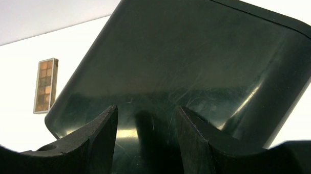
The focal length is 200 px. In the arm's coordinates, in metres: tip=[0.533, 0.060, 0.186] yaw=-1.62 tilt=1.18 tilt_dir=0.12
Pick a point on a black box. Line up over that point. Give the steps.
Black box: at (188, 48)
Where the gripper would land: (154, 114)
Gap right in the image ≈ 0.030 m
Gap up in the image ≈ 0.053 m
Image right, in the arm's axes = (cos(yaw), sin(yaw)) = (cos(-1.62), sin(-1.62)) = (-0.049, -0.999)
Image up, in the arm's axes = (-sin(yaw), cos(yaw)) = (0.999, -0.049)
Move = gap right × image right + gap up × image up = 0.030 × (-0.049, -0.999) + 0.053 × (0.999, -0.049) = (0.051, -0.033) m
Goal = tip + move = (0.533, 0.060) + (0.051, -0.033) = (0.584, 0.027) m
Distance to move = √(0.051² + (-0.033)²) = 0.061 m
Lined up already (within 0.02 m)? 0.061 ≥ 0.02, so no
